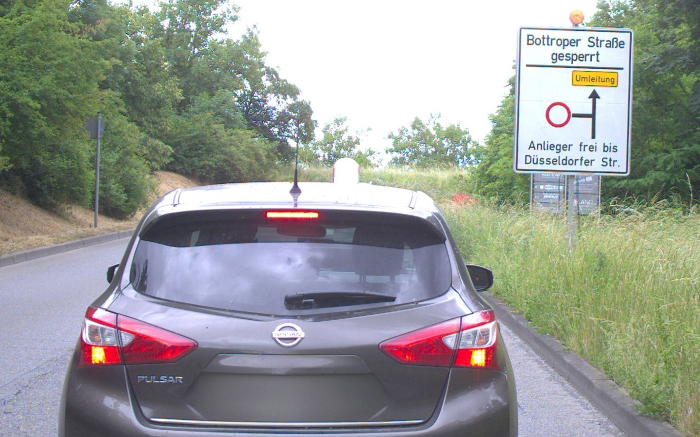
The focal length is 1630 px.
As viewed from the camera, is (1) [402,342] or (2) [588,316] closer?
(1) [402,342]

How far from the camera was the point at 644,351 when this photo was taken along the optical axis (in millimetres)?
9865

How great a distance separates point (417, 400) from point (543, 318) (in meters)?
11.0

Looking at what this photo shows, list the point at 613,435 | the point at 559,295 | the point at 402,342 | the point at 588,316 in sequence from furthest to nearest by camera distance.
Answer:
1. the point at 559,295
2. the point at 588,316
3. the point at 613,435
4. the point at 402,342

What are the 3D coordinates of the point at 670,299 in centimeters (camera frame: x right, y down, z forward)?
(235, 59, 1184)

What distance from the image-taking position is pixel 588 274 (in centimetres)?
1531

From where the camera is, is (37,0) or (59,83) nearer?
(59,83)

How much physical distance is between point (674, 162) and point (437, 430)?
28.2m

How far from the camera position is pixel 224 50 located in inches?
3032

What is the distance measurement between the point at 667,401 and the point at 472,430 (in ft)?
13.2

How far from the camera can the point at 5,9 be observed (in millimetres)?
35754

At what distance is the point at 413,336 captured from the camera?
5892mm

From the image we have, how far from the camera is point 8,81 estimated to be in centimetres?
3064

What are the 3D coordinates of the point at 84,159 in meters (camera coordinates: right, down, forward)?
(-6.98, -1.55, 43.02)

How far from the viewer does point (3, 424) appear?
10072 millimetres

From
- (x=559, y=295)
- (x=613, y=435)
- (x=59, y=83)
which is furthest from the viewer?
(x=59, y=83)

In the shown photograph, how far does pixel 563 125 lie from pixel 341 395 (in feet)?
54.6

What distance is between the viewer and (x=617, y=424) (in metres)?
10.5

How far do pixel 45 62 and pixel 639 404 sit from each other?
85.7 ft

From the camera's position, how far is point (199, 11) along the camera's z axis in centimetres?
7698

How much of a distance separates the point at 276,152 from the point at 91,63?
39.1 metres

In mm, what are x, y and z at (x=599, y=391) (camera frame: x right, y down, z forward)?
(1766, 1219, 11492)
